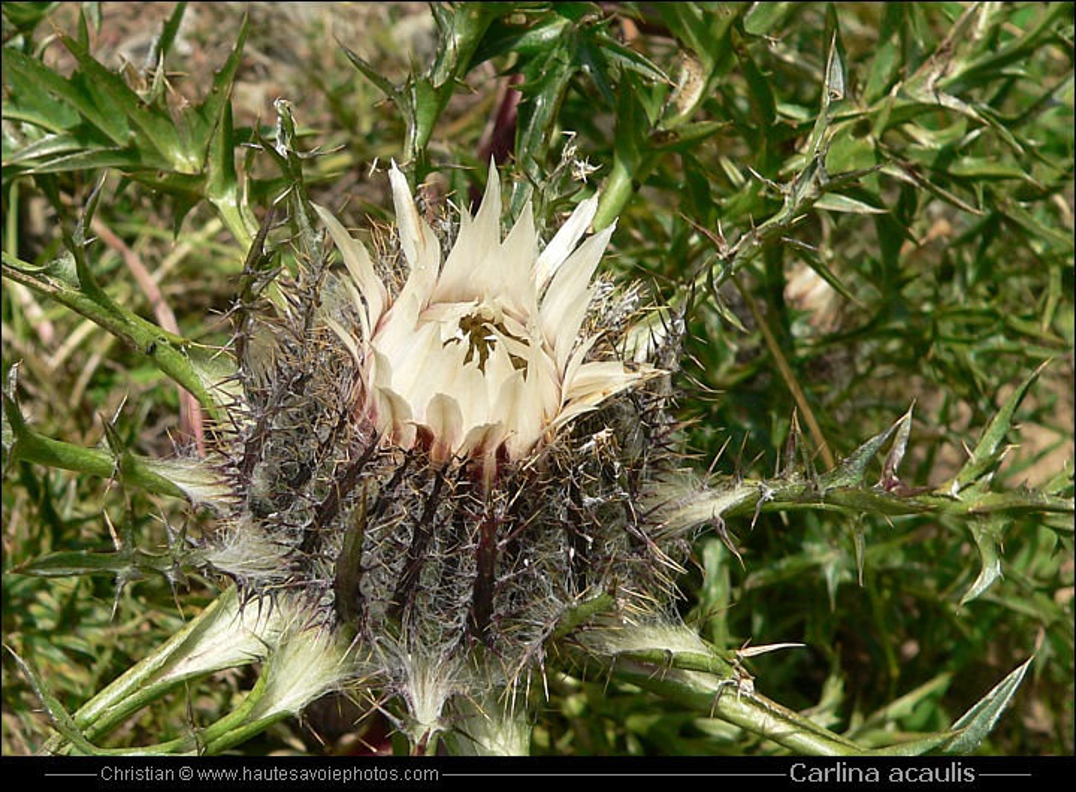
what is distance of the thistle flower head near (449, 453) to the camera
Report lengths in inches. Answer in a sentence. The camera is separated from the thistle flower head near (449, 453) by 8.1 inches.
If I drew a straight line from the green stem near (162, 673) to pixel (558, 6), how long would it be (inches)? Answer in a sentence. A string stretched from the green stem near (162, 673) to pixel (558, 6) would measure 4.7 inches.
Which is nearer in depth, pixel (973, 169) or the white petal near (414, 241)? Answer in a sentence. Looking at pixel (973, 169) and the white petal near (414, 241), what sits nearer the lens is the white petal near (414, 241).
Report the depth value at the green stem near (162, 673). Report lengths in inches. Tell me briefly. The green stem near (162, 673) sits 8.1 inches from the camera.
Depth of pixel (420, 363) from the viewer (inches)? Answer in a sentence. The estimated depth of pixel (420, 363) from the camera is 8.2 inches.
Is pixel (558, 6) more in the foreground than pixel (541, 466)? No.
